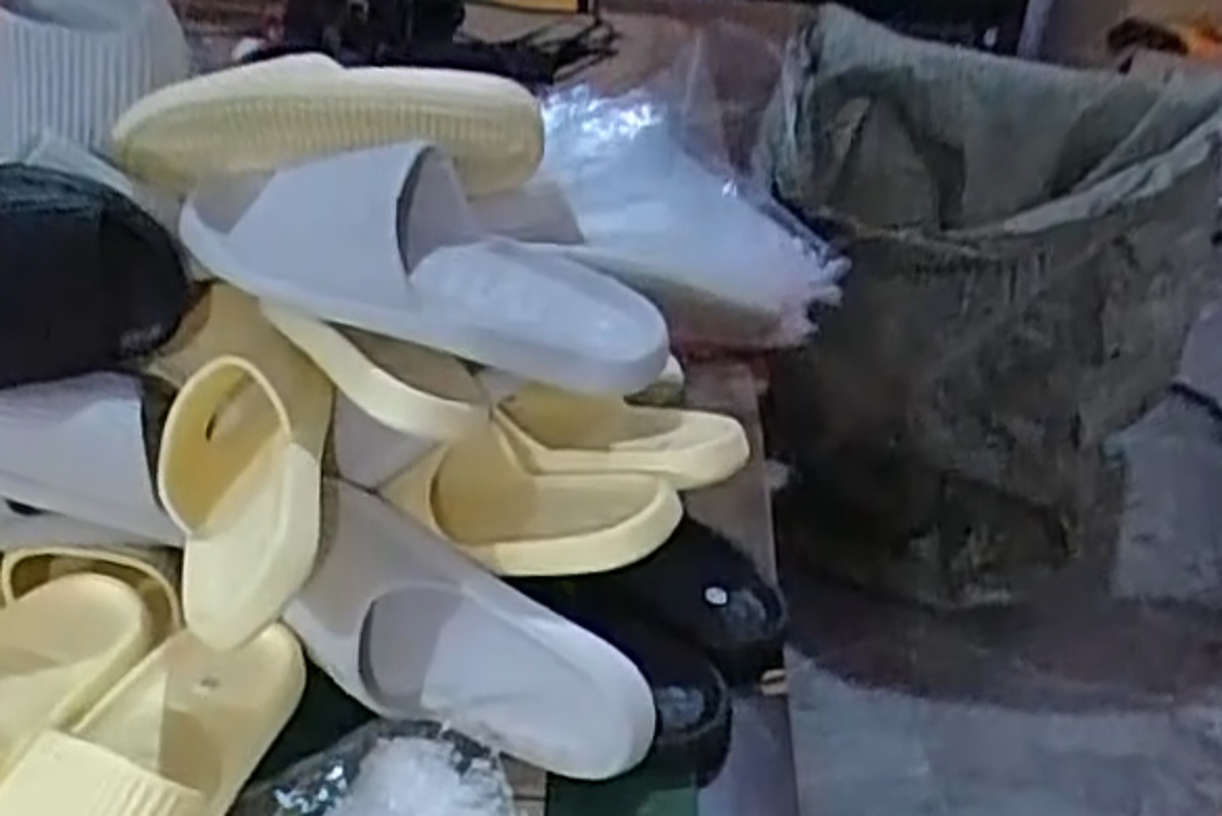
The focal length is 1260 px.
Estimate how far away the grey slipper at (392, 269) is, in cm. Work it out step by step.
Edges: (183, 202), (668, 343)
Physical size across the line of sight ≈ 28.2 cm
Size in the image = √((668 - 183)² + (343 - 202)²) = 505 px
Depth = focal length · physical size / size in the image = 1260 · 28.2 / 505 = 70.4 cm
